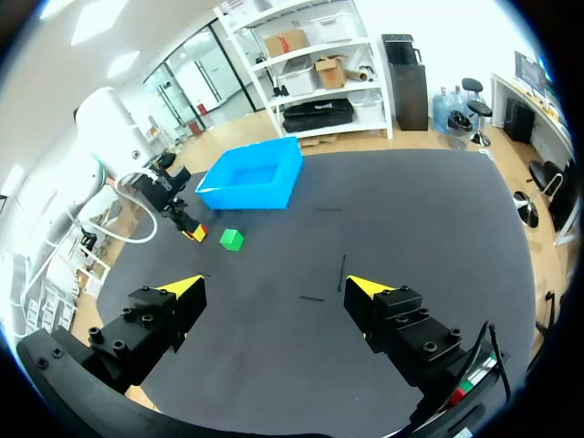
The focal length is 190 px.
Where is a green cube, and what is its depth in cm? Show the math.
Position in the image: (232, 239)
Edge pixels: (222, 235), (243, 244)
Apparent size = sqrt((243 - 222)^2 + (244 - 235)^2) = 23 px
Actual size ≈ 4.5 cm
Depth = focal length * actual size / apparent size = 190 * 4.5 / 23 = 37.2 cm
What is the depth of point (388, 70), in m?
1.270
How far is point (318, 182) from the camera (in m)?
0.404
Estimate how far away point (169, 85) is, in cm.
300.2
